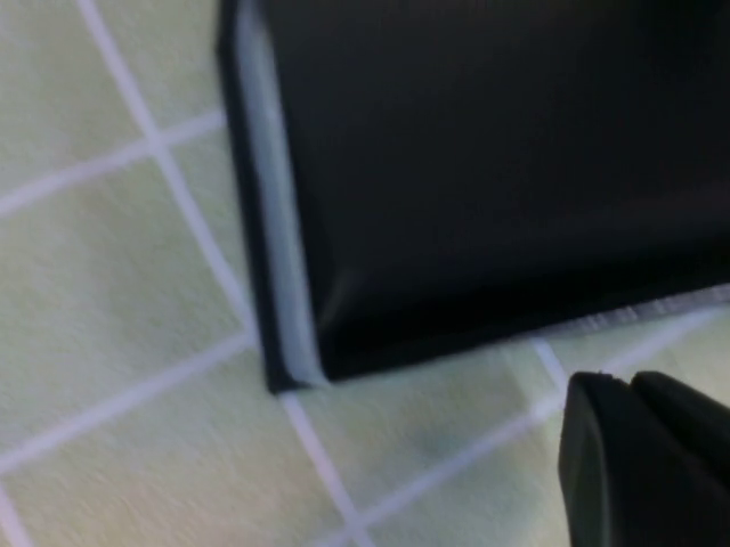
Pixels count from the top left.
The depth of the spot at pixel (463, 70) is 103 millimeters.
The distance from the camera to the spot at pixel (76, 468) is 118 millimeters.
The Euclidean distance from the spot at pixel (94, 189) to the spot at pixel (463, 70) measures 69 millimeters.
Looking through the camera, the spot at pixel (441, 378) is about 133 millimeters away.
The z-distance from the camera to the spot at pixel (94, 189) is 126 millimeters.
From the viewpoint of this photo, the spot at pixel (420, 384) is 132 millimeters away.
